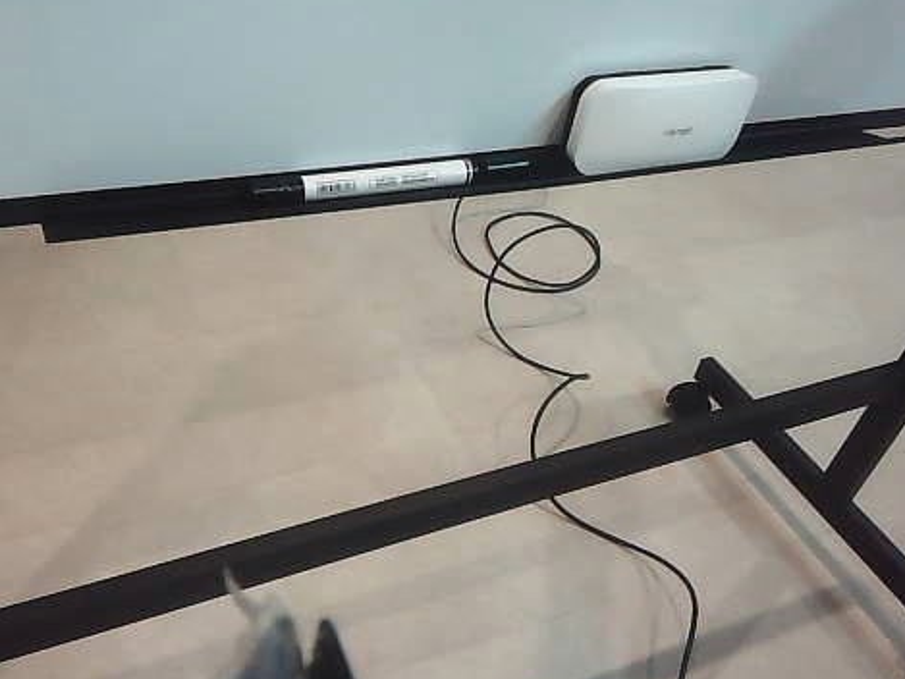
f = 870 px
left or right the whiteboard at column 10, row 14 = Left.
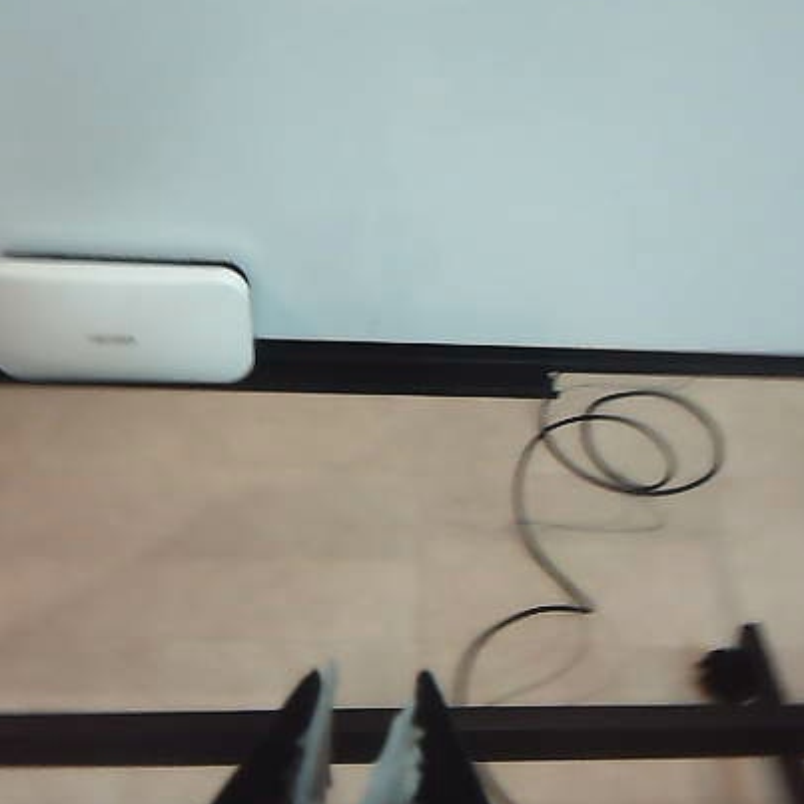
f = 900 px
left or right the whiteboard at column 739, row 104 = Right.
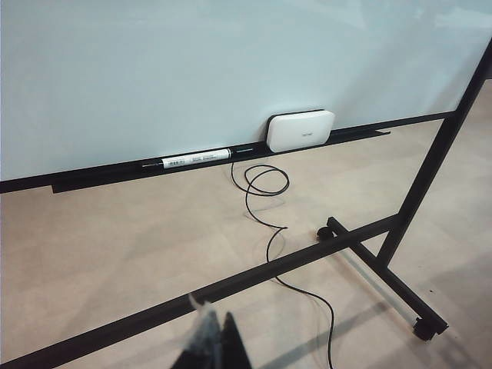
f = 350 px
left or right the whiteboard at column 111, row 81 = Left.
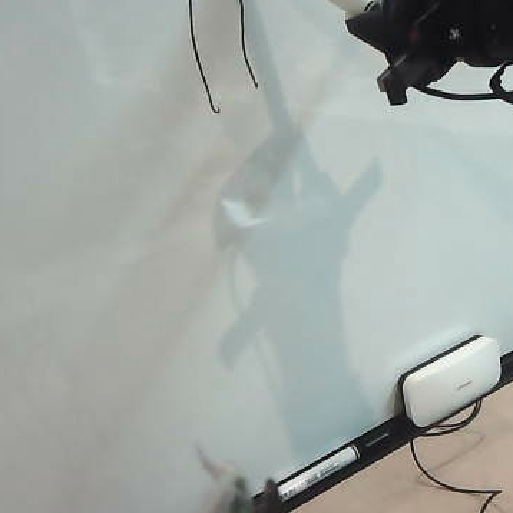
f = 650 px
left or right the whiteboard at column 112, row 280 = Left.
